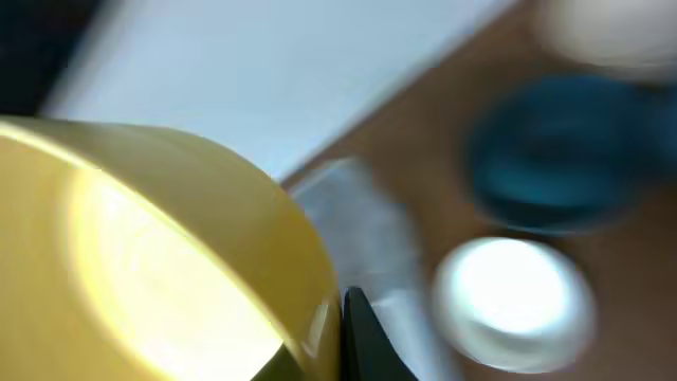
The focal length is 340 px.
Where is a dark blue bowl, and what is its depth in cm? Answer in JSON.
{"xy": [553, 152], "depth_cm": 37.7}
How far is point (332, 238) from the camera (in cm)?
54.2
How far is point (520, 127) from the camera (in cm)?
39.0
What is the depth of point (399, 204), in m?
0.497
